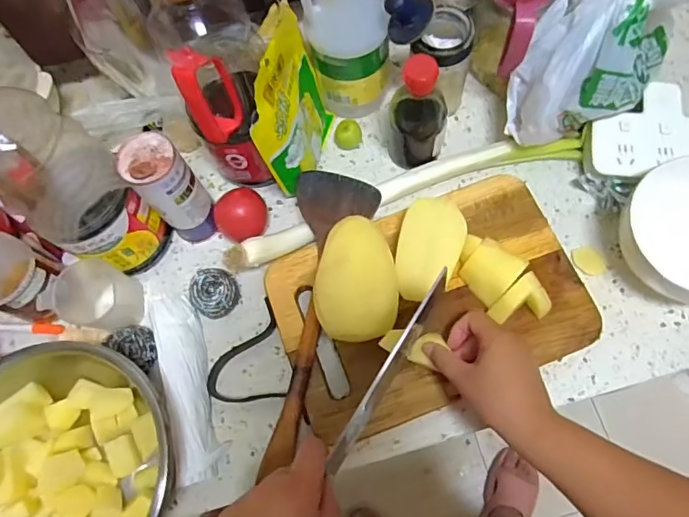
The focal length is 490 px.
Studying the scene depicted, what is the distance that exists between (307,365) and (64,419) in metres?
0.24

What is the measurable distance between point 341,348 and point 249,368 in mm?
97

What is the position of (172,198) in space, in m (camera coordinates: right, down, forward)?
(-0.162, -0.056, 0.470)

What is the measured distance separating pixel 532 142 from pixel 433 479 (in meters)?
0.95

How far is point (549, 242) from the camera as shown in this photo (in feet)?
1.69

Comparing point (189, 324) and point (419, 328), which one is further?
point (189, 324)

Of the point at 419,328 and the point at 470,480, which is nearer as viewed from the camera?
the point at 419,328

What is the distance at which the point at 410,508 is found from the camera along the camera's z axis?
1162mm

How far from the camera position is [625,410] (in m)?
1.23

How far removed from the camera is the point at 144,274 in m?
0.55

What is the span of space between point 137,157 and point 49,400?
0.25 meters

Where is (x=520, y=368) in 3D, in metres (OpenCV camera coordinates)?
(0.142, 0.089, 0.395)

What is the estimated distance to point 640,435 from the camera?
47.37 inches

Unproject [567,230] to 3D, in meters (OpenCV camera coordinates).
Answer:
(0.245, -0.030, 0.537)

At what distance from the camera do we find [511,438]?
0.37 metres

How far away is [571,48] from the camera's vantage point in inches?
18.31

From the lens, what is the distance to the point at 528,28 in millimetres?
471

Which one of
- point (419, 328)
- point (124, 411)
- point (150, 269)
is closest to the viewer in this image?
point (419, 328)

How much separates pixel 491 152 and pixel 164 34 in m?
0.37

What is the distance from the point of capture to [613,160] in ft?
1.71

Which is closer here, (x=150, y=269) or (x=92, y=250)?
(x=92, y=250)

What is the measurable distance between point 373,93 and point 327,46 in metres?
0.08

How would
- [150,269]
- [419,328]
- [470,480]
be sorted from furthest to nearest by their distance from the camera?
[470,480]
[150,269]
[419,328]
